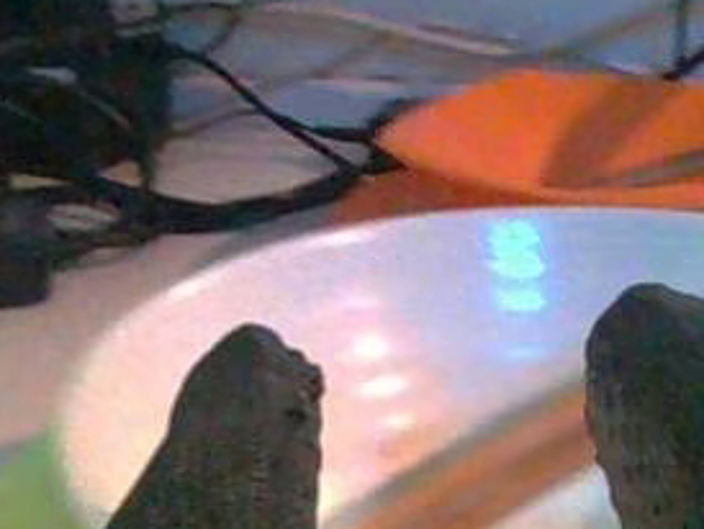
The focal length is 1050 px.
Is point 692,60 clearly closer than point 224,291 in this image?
No

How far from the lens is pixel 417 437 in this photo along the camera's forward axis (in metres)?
0.204

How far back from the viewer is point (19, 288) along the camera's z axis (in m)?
0.399

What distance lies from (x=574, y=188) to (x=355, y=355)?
0.224m

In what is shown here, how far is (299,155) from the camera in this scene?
567 millimetres

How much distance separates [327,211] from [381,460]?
280 millimetres

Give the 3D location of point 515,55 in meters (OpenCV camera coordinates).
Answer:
(0.085, -0.108, 0.541)

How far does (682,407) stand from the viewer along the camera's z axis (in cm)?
8.0

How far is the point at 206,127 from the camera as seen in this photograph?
2.009 feet

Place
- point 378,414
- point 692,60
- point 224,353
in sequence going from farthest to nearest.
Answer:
point 692,60
point 378,414
point 224,353

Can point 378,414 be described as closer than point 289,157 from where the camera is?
Yes

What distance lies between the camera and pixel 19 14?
0.548 metres

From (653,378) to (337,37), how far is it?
52.1cm

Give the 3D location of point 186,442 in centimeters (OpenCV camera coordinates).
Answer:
(-1.3, 1.4, 8.1)

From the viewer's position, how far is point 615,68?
520 millimetres

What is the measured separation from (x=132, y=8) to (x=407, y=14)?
152 mm

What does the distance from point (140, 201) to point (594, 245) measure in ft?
0.933

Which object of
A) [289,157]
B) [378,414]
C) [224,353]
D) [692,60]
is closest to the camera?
[224,353]

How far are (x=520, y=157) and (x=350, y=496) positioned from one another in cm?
25.2

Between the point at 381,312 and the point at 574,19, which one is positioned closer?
the point at 381,312

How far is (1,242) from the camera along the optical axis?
15.81 inches

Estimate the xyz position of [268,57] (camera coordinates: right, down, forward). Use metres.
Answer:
(-0.048, -0.119, 0.608)

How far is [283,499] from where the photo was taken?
3.15 inches
